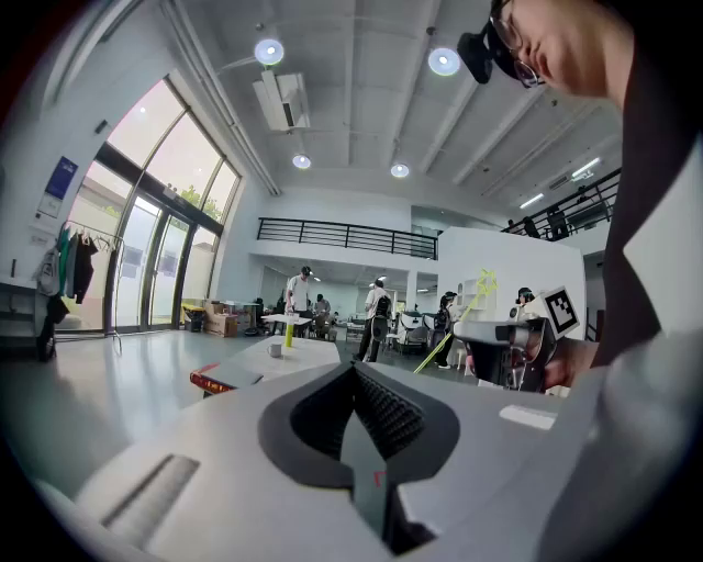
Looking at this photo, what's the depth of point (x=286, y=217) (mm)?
5253 millimeters
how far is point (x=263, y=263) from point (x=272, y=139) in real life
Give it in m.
4.34 meters
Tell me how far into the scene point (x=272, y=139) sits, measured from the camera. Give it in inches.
159 inches
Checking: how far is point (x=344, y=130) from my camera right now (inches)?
154 inches
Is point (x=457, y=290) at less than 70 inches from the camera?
No
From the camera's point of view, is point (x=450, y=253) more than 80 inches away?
Yes
